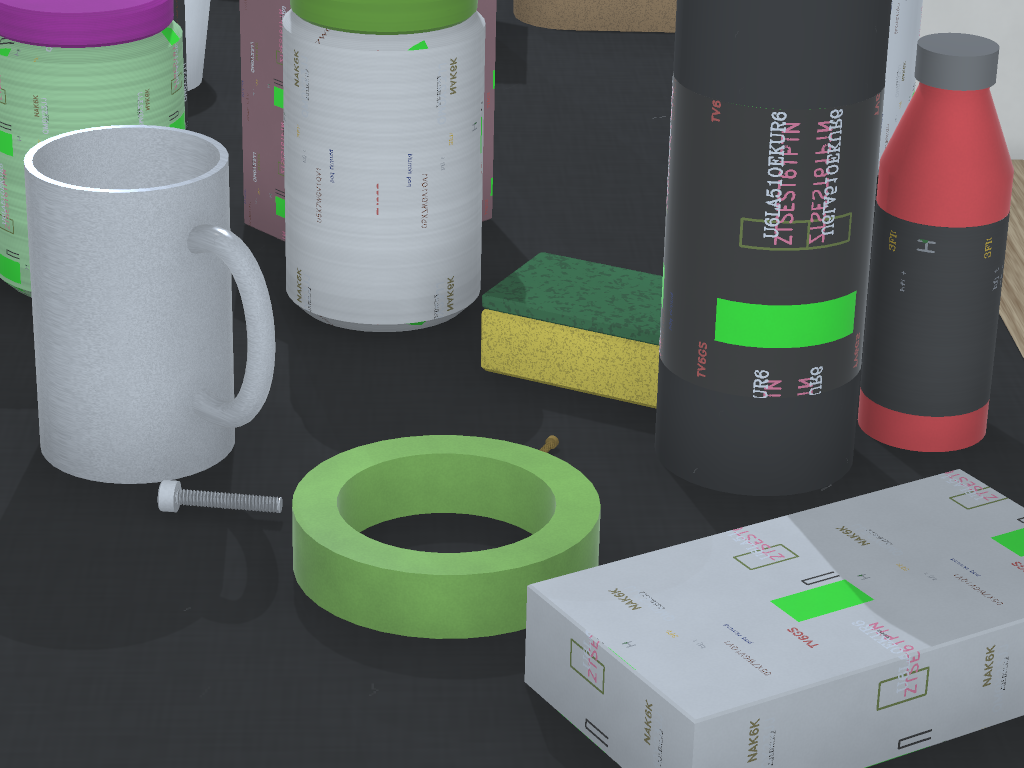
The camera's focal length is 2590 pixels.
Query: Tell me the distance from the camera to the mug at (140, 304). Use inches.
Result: 36.6
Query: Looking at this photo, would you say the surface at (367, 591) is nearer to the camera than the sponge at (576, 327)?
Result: yes
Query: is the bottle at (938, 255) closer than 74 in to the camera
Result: yes
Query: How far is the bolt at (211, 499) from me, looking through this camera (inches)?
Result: 36.8
